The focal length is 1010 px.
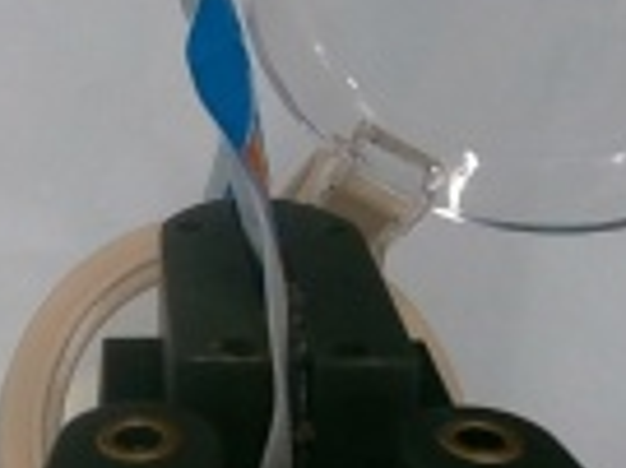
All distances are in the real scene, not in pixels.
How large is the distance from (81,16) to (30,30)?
16 mm

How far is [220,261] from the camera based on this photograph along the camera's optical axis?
0.115 m

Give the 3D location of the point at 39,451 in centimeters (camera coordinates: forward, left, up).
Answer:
(14.7, 4.2, -3.3)

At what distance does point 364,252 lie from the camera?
12.0 centimetres

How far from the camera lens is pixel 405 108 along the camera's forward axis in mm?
165

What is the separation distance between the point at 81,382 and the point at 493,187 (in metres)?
0.073

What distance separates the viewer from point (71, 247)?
0.261 meters

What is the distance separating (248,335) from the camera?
0.312 ft

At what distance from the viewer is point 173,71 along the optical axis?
11.49 inches

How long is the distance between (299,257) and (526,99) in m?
0.060

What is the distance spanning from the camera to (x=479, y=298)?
0.984 ft

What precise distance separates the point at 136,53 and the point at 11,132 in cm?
4.5

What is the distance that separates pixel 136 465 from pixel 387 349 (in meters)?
0.029

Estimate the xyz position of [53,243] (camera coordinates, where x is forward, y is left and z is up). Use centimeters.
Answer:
(25.9, 6.9, -0.2)

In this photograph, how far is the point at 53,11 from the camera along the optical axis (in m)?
0.286

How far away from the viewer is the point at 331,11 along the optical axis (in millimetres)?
153

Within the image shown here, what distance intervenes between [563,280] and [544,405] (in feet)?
0.134

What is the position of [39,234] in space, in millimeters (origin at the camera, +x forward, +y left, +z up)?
(259, 72, 0)
